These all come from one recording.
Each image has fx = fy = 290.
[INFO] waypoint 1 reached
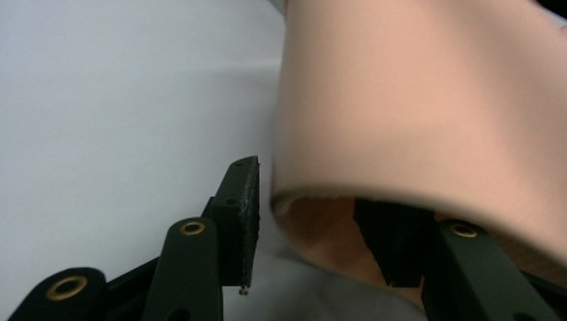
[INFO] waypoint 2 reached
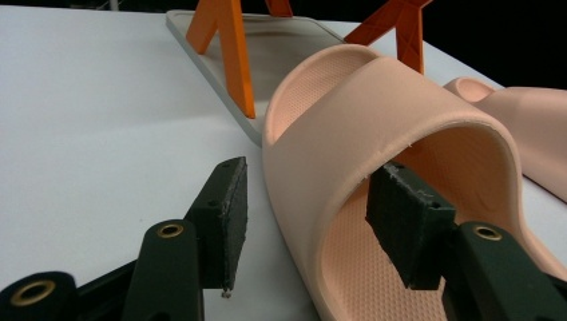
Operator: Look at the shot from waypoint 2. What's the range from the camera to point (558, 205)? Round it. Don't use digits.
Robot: twenty-six centimetres
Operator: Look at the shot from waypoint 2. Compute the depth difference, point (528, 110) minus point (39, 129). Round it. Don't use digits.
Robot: eight centimetres
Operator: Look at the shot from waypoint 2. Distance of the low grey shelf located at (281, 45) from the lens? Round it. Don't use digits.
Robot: thirty-five centimetres
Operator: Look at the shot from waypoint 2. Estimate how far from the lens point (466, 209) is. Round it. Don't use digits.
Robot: fifteen centimetres
